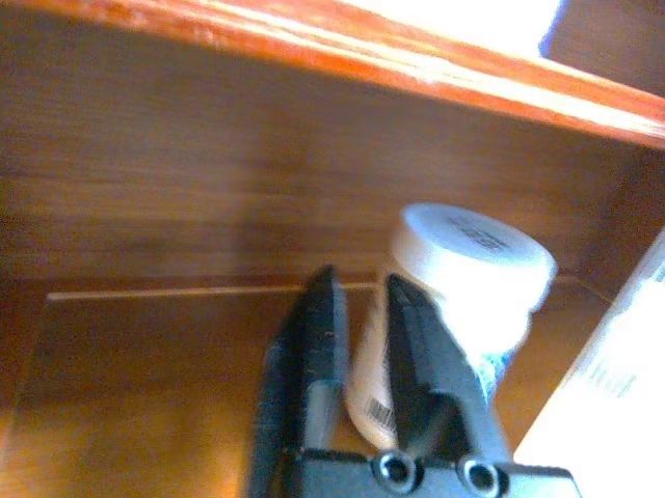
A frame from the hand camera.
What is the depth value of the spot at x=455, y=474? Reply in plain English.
The spot at x=455, y=474 is at a depth of 2.4in.
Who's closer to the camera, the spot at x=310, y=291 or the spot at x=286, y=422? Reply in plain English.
Between the spot at x=310, y=291 and the spot at x=286, y=422, the lens is nearest to the spot at x=286, y=422.
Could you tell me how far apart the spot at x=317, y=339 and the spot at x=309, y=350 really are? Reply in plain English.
A straight line from the spot at x=317, y=339 to the spot at x=309, y=350 would be 0.1in long.
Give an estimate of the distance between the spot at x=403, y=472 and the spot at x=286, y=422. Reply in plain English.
A string stretched from the spot at x=403, y=472 to the spot at x=286, y=422 would measure 0.8in.
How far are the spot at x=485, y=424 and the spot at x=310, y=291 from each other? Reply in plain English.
The spot at x=485, y=424 and the spot at x=310, y=291 sit about 1.8in from each other.
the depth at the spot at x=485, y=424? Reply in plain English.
The camera is separated from the spot at x=485, y=424 by 2.8in.
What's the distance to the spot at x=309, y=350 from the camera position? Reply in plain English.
The camera is separated from the spot at x=309, y=350 by 3.1in.
